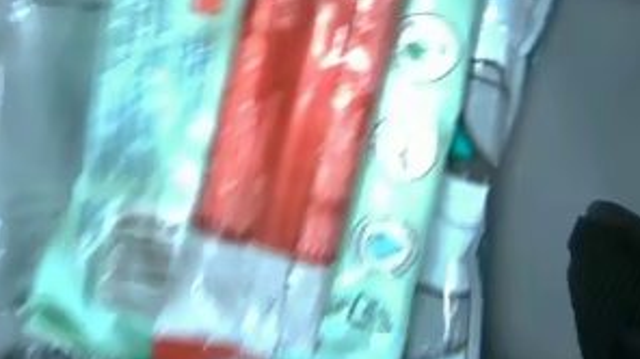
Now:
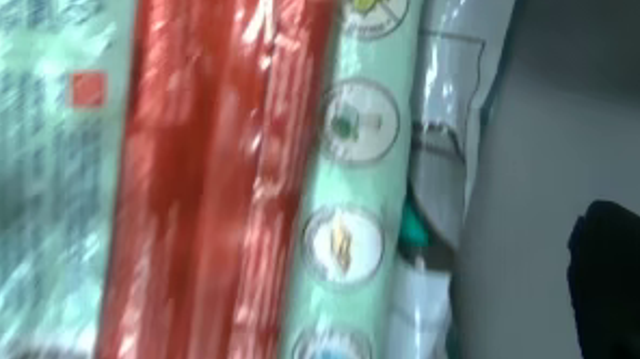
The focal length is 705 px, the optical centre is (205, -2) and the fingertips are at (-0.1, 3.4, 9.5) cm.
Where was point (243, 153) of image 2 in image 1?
[332, 60]
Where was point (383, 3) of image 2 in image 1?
out of view
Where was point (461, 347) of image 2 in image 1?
[492, 247]
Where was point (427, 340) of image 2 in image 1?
[463, 239]
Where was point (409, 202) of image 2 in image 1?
[460, 121]
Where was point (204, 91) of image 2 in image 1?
[306, 7]
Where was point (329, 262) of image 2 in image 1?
[391, 161]
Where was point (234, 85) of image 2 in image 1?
[330, 5]
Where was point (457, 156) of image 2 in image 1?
[503, 91]
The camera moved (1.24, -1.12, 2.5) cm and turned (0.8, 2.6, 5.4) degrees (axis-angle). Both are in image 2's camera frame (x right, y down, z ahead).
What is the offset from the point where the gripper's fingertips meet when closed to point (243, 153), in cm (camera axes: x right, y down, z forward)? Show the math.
Same point in image 1: (332, 60)
Lens distortion: small
Corrected for the turn = (332, 60) rotated by (-0.8, -2.6, -5.4) degrees = (305, 59)
Disparity in y = 59 - 153 = -94 px
Pixels from centre = 59 - (-2) = 61 px
Depth = (focal length × move down - pixels from centre × move ahead) / disparity = (705 × (-1.12) - 61 × 2.5) / (-94) = (-789.6 - 152.5) / (-94) = -942.1 / (-94) = 10.0 cm
Right of the camera = (x - centre x) × depth / focal length = (243 - 205) × 10.0 / 705 = 0.5 cm
Down from the camera = (y - centre y) × depth / focal length = (153 - (-2)) × 10.0 / 705 = 2.2 cm
Offset = (right, down, depth) - fingertips = (0.5, 2.2, 10.0) - (-0.1, 3.4, 9.5) = (0.6, -1.2, 0.5) cm
Between the fingers? maybe
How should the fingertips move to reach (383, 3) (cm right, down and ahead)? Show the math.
Same point in image 1: out of view, so can't triangulate
Estimated depth ≈ 10.3 cm
Right of the camera = (x - centre x) × depth / focal length = (383 - 205) × 10.3 / 705 = 2.6 cm
Down from the camera = (y - centre y) × depth / focal length = (3 - (-2)) × 10.3 / 705 = 0.1 cm
Offset = (right, down, depth) - fingertips = (2.6, 0.1, 10.3) - (-0.1, 3.4, 9.5) = (2.7, -3.3, 0.8) cm
Between the fingers? no
